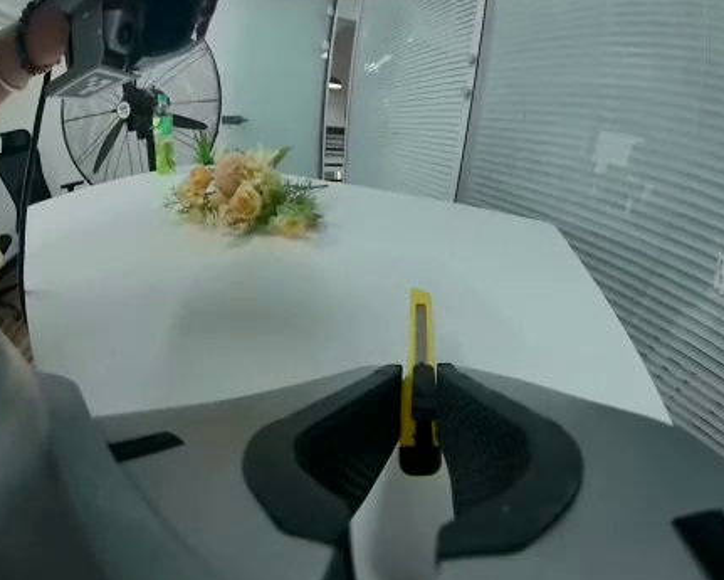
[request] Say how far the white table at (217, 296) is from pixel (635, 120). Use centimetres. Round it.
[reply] 65
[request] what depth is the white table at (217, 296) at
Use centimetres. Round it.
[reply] 21
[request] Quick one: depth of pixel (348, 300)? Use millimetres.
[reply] 211
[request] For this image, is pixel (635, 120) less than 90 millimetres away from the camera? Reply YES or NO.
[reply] NO
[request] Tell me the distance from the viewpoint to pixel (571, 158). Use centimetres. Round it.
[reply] 36
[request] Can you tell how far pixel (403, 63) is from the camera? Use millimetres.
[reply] 755
